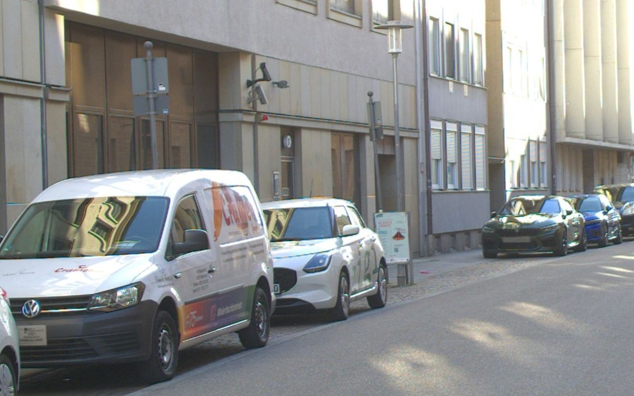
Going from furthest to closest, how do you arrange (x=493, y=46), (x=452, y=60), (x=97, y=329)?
(x=493, y=46) → (x=452, y=60) → (x=97, y=329)

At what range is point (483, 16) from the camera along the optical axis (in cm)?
4643

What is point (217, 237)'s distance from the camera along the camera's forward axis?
16.1 m

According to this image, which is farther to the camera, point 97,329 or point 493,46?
point 493,46

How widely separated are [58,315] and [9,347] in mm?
2604

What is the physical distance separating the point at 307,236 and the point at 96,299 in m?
7.65

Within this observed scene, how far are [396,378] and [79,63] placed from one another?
32.6 ft

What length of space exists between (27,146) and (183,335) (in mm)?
6821

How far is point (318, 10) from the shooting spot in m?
33.7

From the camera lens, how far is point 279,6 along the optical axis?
31574mm

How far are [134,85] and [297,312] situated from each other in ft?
20.1

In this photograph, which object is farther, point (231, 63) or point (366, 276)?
point (231, 63)

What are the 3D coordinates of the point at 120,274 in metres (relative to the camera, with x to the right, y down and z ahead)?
(-1.62, 0.62, 15.19)

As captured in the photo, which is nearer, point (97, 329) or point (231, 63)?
point (97, 329)

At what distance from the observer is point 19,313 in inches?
494

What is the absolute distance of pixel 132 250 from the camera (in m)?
15.6

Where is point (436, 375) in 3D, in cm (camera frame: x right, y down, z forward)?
(97, 142, 1476)

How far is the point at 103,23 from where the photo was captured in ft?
82.1

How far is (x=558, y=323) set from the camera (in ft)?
64.7

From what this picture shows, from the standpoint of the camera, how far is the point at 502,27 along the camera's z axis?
48.4m

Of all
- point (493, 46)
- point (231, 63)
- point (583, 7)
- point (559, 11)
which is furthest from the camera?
point (583, 7)

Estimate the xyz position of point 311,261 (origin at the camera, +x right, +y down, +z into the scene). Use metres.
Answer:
(-0.07, 0.73, 21.38)

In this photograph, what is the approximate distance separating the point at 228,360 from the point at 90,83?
826 cm
